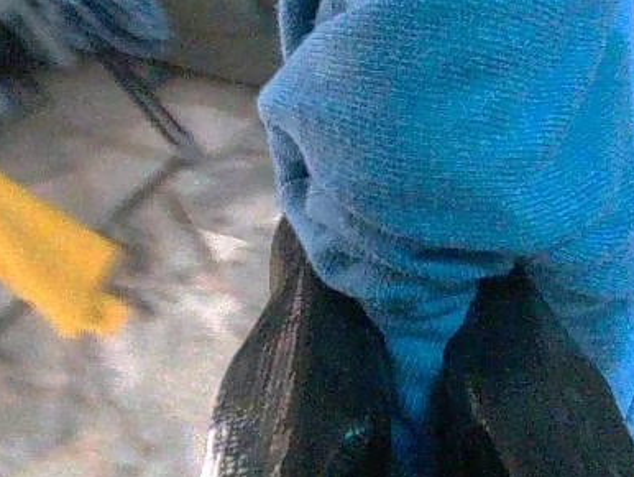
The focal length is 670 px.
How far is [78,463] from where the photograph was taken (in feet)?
3.403

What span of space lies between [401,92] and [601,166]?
0.078 ft

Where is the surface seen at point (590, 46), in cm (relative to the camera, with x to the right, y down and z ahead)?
(2.7, -1.9, 6.5)

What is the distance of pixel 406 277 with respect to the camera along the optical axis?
0.065 metres

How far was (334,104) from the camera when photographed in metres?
0.062

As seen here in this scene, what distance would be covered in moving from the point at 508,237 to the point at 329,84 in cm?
2.2

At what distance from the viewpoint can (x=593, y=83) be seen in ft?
0.221

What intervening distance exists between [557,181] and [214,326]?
1.095 metres

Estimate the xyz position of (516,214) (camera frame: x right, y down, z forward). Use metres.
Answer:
(0.019, -0.002, 0.062)

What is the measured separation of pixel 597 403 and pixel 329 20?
45 millimetres

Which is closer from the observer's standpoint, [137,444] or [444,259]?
[444,259]

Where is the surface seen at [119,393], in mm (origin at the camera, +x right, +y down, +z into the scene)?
(-317, 248, 1101)

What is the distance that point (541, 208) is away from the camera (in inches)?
2.49

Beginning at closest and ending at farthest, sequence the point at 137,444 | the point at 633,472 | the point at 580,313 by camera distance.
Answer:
the point at 633,472 → the point at 580,313 → the point at 137,444

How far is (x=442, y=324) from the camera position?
6.7cm

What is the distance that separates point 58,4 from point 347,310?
86.2 centimetres

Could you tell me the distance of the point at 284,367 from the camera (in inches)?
2.45

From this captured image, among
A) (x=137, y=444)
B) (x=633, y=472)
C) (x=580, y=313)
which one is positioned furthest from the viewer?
(x=137, y=444)

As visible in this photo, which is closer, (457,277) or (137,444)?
(457,277)

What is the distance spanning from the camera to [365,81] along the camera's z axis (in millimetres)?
60

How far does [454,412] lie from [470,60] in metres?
0.033

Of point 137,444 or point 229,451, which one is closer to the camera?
point 229,451

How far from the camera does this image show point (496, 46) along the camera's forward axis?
0.196ft
